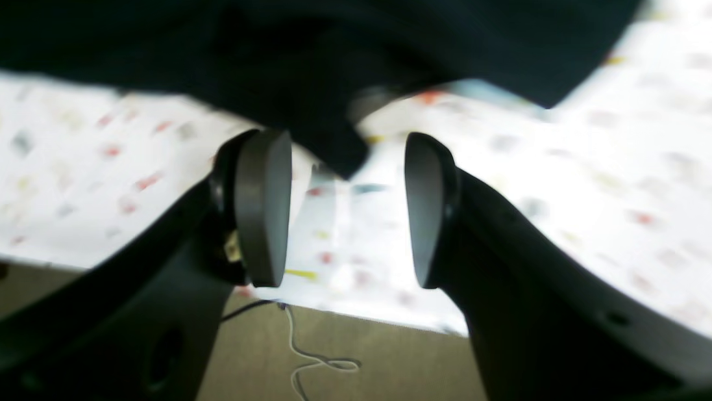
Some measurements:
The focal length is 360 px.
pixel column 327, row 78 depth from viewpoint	0.18 metres
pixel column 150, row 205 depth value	0.22 metres
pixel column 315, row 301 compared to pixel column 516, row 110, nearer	Pixel column 516, row 110
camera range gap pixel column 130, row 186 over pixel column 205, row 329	0.14 metres
